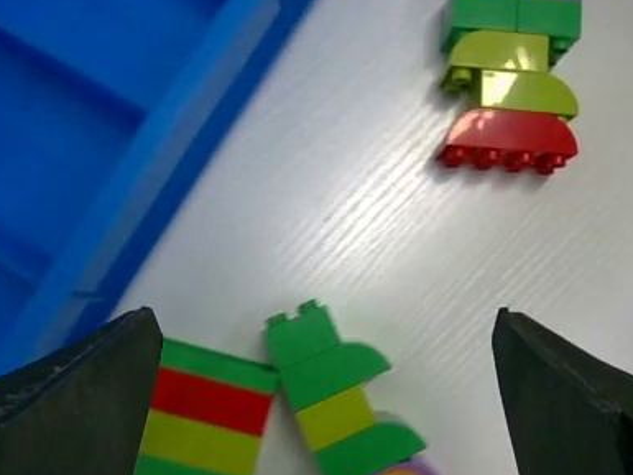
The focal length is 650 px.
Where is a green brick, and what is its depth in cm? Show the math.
Location: (472, 9)
Edges: (444, 21), (517, 21)
Apparent size = 517 − 444 = 73 px
Physical size ≈ 3.5 cm
Distance = focal length × physical size ÷ apparent size = 650 × 3.5 ÷ 73 = 31.2 cm
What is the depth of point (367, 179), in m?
0.33
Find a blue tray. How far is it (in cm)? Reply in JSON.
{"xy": [56, 22], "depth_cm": 32.5}
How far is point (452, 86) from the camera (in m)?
0.32
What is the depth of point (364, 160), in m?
0.33
